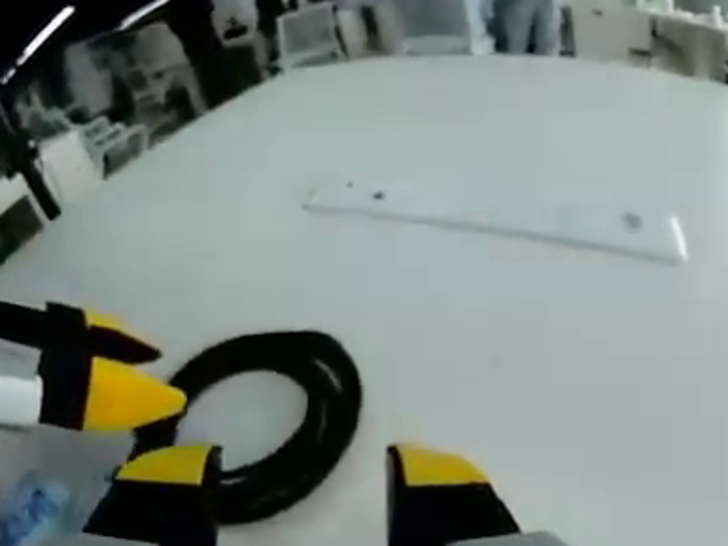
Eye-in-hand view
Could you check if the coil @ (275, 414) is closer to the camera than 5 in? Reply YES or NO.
NO
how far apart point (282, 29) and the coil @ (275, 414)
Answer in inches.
105.7 in
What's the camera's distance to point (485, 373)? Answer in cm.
I'd estimate 17.5 cm.
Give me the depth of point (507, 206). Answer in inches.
Depth: 10.7 in.
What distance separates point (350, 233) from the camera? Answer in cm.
About 28.1 cm from the camera.
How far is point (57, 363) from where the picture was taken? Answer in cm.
The camera is 11.8 cm from point (57, 363).
